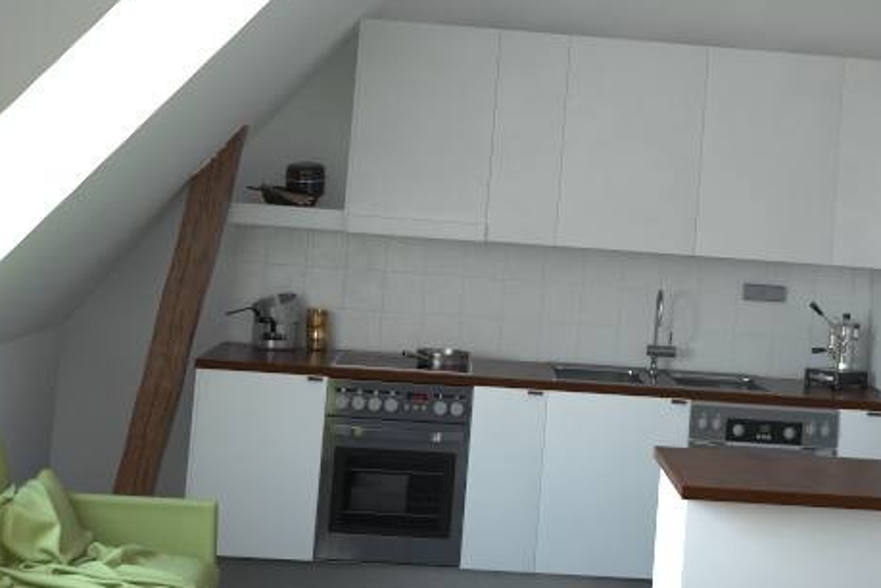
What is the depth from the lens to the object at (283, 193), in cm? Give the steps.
Opposite edges: (246, 186), (315, 202)
Real size across the view ≈ 30.8 cm
Size in the image = √((315 - 246)² + (202 - 186)²) = 71 px
Focal length ≈ 1700 px
Distance from the camera = focal length × real size / size in the image = 1700 × 30.8 / 71 = 737.5 cm
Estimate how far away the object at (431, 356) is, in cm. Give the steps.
Opposite edges: (400, 352), (470, 356)
Real size across the view ≈ 29.9 cm
Size in the image = √((470 - 400)² + (356 - 352)²) = 70 px
Distance from the camera = focal length × real size / size in the image = 1700 × 29.9 / 70 = 726.1 cm
